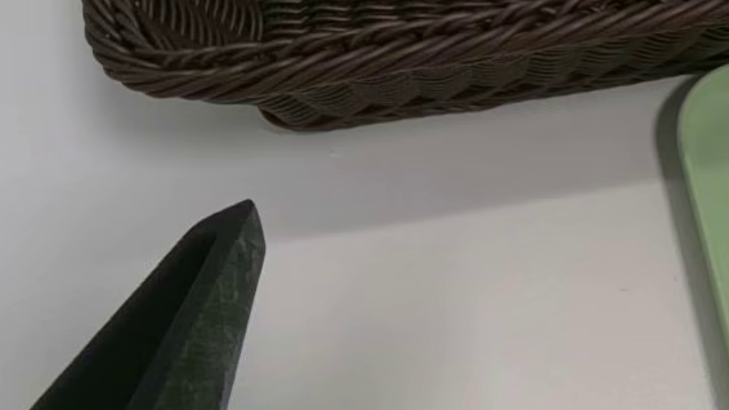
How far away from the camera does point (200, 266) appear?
10.8 centimetres

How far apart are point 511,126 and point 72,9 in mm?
227

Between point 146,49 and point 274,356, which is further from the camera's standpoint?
point 274,356

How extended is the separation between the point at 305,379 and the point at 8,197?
0.165 meters

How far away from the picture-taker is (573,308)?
320 mm

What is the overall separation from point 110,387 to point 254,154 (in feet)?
0.977

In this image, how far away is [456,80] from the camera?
32.9 cm

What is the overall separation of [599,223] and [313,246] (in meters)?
0.120

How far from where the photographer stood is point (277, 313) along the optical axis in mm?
347

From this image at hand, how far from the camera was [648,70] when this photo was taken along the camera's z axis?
1.106 ft

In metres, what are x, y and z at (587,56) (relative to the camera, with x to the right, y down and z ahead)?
(0.086, -0.057, 0.314)

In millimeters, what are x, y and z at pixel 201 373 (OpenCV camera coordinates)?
(-18, 20, 99)

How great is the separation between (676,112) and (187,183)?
21.6 centimetres

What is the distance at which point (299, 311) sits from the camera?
345 mm

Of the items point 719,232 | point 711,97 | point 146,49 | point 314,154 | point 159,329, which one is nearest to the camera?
point 159,329

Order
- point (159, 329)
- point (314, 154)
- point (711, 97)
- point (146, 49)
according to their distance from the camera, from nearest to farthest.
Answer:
1. point (159, 329)
2. point (146, 49)
3. point (711, 97)
4. point (314, 154)

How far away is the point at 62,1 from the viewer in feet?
1.453

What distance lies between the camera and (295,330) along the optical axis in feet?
1.121

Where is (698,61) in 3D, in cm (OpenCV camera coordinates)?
(13.9, -6.0, 33.2)

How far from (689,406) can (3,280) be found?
29.0cm

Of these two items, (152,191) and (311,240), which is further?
(152,191)

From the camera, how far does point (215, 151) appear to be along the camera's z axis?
386 mm

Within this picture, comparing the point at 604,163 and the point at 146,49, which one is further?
the point at 604,163
